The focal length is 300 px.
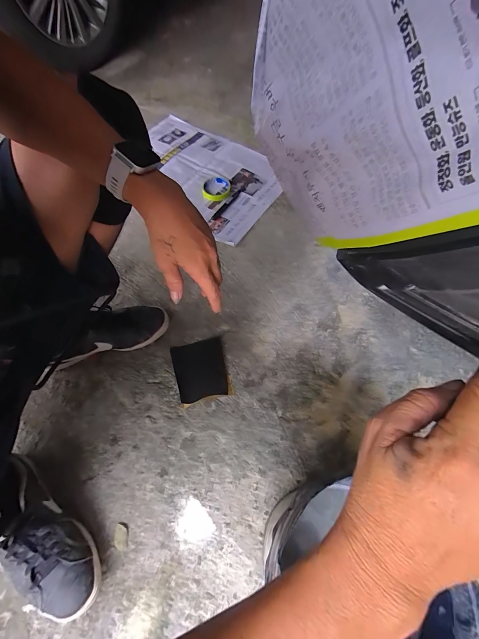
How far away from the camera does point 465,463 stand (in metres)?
0.146

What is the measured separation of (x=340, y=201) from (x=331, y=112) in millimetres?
54

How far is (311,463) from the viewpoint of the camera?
576 mm

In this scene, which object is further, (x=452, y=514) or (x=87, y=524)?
(x=87, y=524)

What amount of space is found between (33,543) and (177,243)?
492mm

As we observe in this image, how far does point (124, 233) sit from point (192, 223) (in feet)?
1.836

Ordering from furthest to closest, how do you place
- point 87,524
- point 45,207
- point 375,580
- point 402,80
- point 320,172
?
1. point 87,524
2. point 45,207
3. point 320,172
4. point 375,580
5. point 402,80

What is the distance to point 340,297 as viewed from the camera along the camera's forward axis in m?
0.749

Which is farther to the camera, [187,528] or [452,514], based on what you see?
[187,528]

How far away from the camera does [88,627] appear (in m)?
0.460

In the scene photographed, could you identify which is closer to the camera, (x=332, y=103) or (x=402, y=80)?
(x=402, y=80)

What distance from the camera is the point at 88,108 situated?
0.333 m

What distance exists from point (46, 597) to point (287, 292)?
2.305 feet

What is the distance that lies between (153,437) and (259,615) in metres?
0.459

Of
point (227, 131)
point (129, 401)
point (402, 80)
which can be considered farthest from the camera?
point (227, 131)

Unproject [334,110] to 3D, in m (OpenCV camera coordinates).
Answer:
(0.056, -0.123, 0.175)

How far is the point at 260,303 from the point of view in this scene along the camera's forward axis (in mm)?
740

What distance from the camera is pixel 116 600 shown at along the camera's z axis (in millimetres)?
475

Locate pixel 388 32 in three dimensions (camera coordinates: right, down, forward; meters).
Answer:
(0.070, -0.134, 0.139)

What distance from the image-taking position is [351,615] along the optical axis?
161 mm

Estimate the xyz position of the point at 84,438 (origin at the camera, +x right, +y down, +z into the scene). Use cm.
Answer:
(-30.6, 23.4, 58.4)

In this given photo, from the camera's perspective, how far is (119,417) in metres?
0.607

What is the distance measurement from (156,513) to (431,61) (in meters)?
0.654
